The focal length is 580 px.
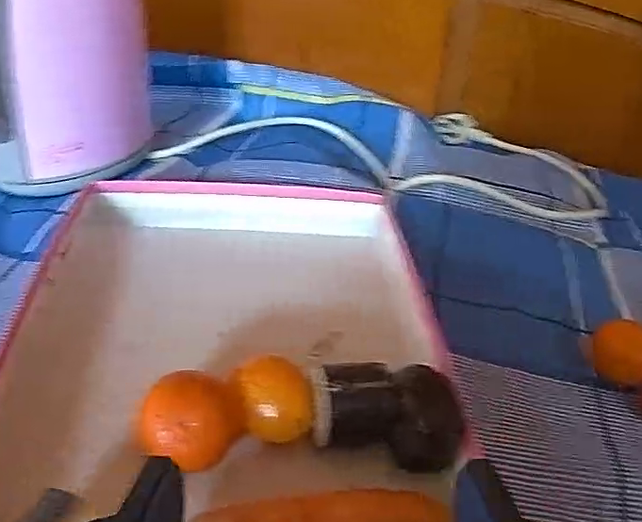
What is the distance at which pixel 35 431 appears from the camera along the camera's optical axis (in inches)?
8.42

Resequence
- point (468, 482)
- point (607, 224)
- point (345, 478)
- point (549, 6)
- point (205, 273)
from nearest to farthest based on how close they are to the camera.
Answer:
1. point (468, 482)
2. point (345, 478)
3. point (205, 273)
4. point (607, 224)
5. point (549, 6)

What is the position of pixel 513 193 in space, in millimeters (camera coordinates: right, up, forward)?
(153, 56, 445)

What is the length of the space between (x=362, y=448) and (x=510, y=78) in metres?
0.430

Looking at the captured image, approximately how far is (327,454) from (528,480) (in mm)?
90

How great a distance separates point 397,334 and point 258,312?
0.238ft

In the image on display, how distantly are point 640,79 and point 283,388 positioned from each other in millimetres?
499

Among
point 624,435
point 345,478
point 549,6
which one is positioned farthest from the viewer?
point 549,6

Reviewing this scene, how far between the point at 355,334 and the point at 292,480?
0.096 m

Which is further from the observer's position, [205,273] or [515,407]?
[205,273]

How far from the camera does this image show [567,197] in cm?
46.0

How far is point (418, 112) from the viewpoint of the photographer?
544mm

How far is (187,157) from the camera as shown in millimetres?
445

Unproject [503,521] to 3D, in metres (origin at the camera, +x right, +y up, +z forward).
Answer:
(0.032, -0.044, 0.089)

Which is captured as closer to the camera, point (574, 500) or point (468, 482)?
point (468, 482)

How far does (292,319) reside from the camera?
298 mm

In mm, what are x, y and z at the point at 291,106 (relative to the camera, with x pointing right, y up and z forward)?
(-28, 149, 541)

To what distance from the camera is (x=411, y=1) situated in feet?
1.659

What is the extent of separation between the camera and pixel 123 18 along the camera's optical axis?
0.371 meters

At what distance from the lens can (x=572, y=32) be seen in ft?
1.613

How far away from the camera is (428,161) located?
483 mm

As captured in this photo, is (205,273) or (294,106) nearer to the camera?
(205,273)

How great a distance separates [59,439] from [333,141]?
1.170ft
